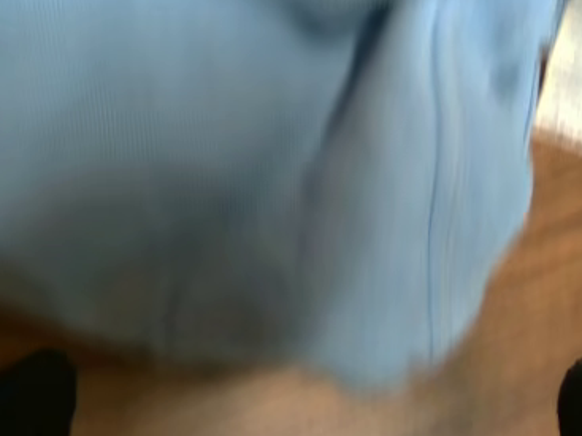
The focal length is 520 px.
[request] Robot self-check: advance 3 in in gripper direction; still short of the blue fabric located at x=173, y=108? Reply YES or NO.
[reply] NO
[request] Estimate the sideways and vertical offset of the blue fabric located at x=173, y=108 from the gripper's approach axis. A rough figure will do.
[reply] left 3 cm, then up 4 cm
